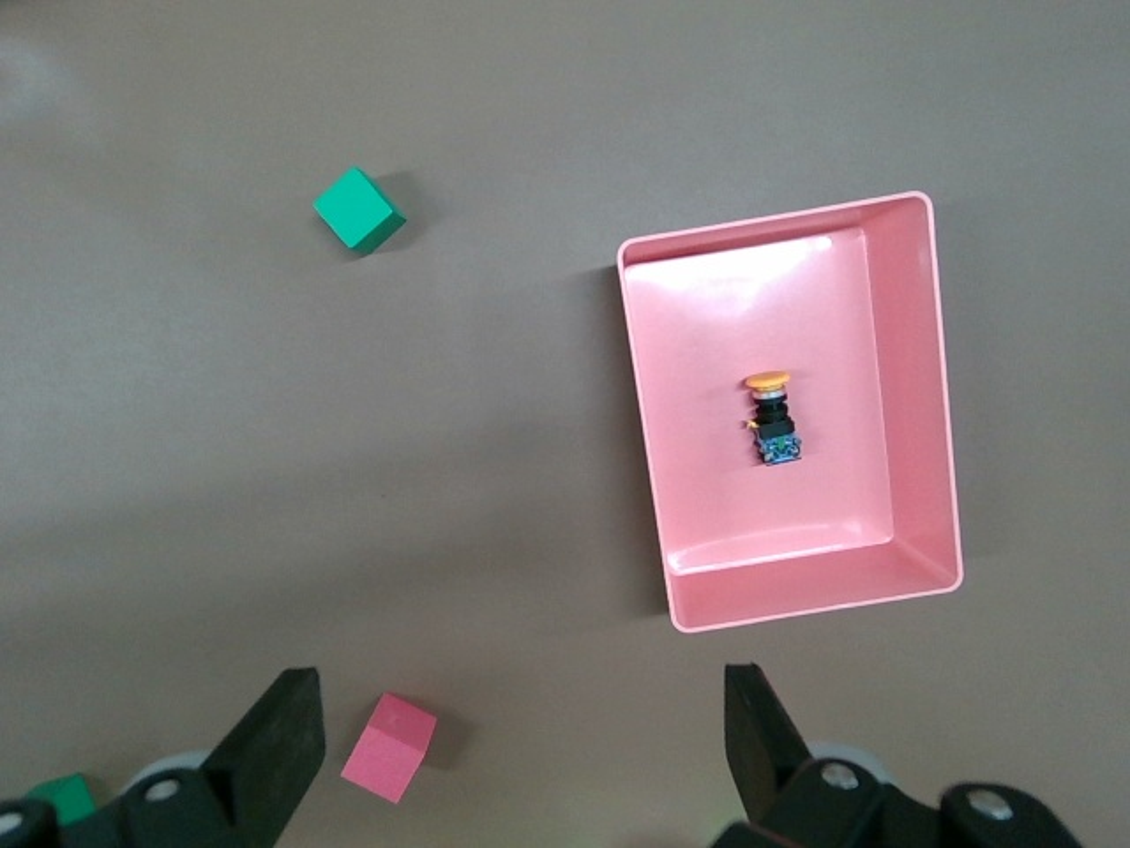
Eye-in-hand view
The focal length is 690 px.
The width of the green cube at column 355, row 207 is 2.3 inches.
